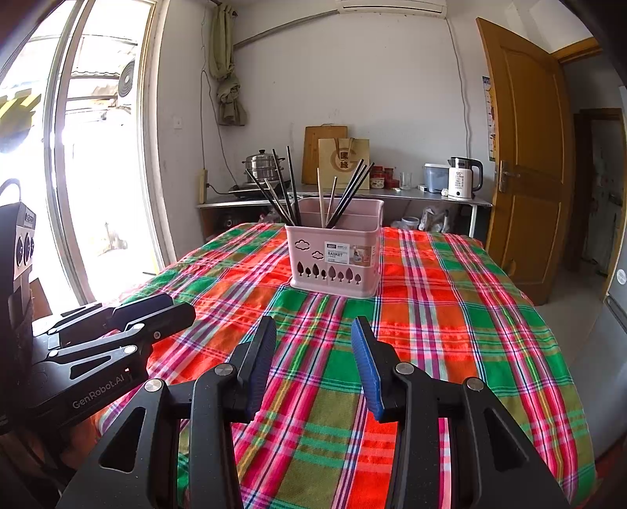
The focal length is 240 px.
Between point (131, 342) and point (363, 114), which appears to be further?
point (363, 114)

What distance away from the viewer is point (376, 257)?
0.37 meters

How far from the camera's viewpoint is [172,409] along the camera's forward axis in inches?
2.40

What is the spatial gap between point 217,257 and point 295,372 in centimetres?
39.4

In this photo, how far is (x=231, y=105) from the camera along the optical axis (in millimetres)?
1525

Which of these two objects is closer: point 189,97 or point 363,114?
point 189,97

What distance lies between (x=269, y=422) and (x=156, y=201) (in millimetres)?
1496

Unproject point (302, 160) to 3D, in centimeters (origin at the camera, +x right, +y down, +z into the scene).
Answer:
(-6.6, -76.5, 168.9)

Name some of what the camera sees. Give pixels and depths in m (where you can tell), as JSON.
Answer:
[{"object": "steamer pot", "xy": [261, 166], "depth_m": 1.463}, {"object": "wooden door", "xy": [525, 157]}, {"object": "back wall", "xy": [405, 98], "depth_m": 1.307}, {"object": "large window", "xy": [90, 157]}, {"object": "white kettle", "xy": [464, 178], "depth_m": 1.042}]

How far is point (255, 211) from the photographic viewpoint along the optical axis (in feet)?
5.22

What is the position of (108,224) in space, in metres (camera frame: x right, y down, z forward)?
(-3.184, -0.603, 2.756)

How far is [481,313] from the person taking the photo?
29.7 cm

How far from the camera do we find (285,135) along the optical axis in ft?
5.40

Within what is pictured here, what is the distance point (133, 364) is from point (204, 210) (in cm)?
166.1

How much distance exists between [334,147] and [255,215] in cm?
68.6

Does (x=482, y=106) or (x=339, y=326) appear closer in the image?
(x=339, y=326)

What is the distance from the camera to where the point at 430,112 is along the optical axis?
1296 mm

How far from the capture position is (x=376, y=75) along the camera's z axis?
128.9 centimetres
